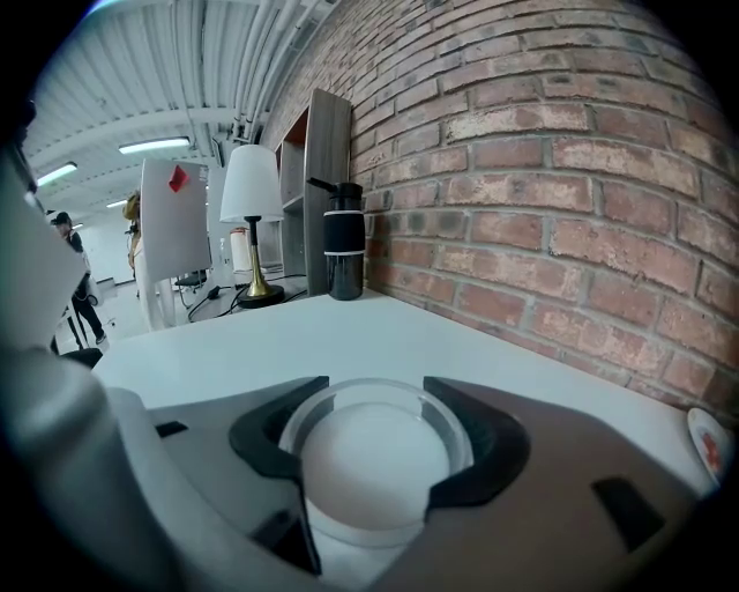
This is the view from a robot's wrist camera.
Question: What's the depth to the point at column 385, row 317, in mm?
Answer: ~318 millimetres

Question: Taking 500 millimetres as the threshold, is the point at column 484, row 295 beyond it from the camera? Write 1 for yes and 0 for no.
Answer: 0

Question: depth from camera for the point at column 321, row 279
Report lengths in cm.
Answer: ~49.1 centimetres

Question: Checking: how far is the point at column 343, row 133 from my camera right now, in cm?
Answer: ~40.0 centimetres

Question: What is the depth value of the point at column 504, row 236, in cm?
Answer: ~21.4 centimetres

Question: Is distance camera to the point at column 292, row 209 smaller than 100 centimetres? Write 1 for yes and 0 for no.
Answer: 1

